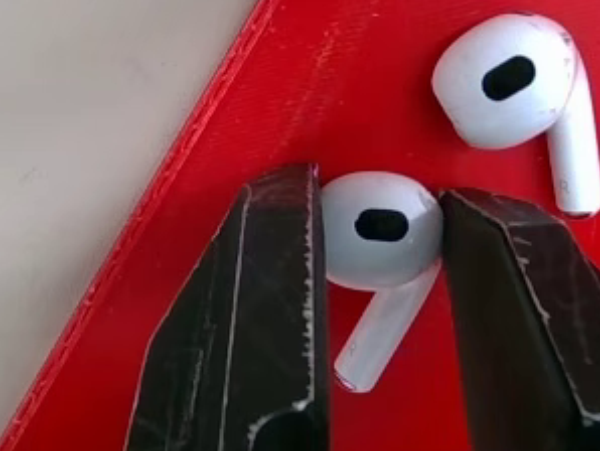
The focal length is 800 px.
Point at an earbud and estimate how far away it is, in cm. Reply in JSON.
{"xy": [510, 83], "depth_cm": 9.5}
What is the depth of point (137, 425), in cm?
6.1
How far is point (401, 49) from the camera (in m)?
0.100
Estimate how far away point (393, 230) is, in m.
0.092
